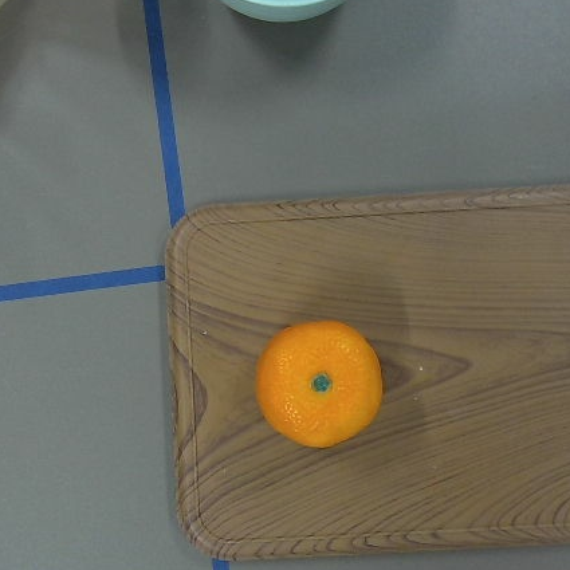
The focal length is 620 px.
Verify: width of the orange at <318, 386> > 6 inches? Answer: no
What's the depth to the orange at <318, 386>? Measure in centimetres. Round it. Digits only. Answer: 33
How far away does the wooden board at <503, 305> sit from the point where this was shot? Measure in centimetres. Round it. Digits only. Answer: 38
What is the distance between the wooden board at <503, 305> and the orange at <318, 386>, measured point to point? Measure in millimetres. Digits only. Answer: 141
